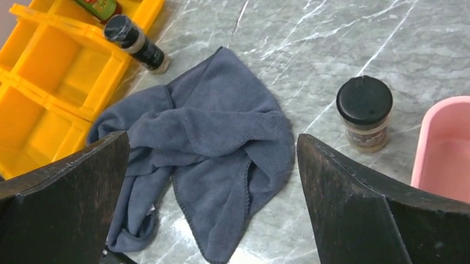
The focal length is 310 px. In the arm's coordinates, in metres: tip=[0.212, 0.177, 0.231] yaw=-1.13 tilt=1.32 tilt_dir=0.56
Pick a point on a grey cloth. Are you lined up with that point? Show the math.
Grey cloth: at (211, 130)
Going straight down, the gripper lands at: (309, 195)
Gap right in the picture ~ -0.102 m
Gap up in the picture ~ 0.078 m
Picture right, in the arm's axes = (cos(yaw), sin(yaw)) = (cos(-1.13), sin(-1.13)) = (0.427, -0.904)
Picture up, in the arm's axes = (-sin(yaw), cos(yaw)) = (0.904, 0.427)
Move = gap right * picture right + gap up * picture up = -0.102 * (0.427, -0.904) + 0.078 * (0.904, 0.427) = (0.027, 0.126) m
New position = tip + move = (0.212, 0.177) + (0.027, 0.126) = (0.239, 0.303) m
Distance to move = sqrt(0.027**2 + 0.126**2) = 0.129 m
Lined up (within 0.02 m)? 0.129 >= 0.02, so no
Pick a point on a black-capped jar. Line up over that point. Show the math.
Black-capped jar: at (364, 98)
Going straight down, the gripper lands at: (309, 195)
Gap right in the picture ~ 0.070 m
Gap up in the picture ~ 0.058 m
Picture right, in the arm's axes = (cos(yaw), sin(yaw)) = (cos(-1.13), sin(-1.13)) = (0.427, -0.904)
Picture up, in the arm's axes = (-sin(yaw), cos(yaw)) = (0.904, 0.427)
Move = gap right * picture right + gap up * picture up = 0.070 * (0.427, -0.904) + 0.058 * (0.904, 0.427) = (0.082, -0.039) m
New position = tip + move = (0.212, 0.177) + (0.082, -0.039) = (0.294, 0.138) m
Distance to move = sqrt(0.082**2 + (-0.039)**2) = 0.091 m
Lined up already (within 0.02 m)? 0.091 >= 0.02, so no
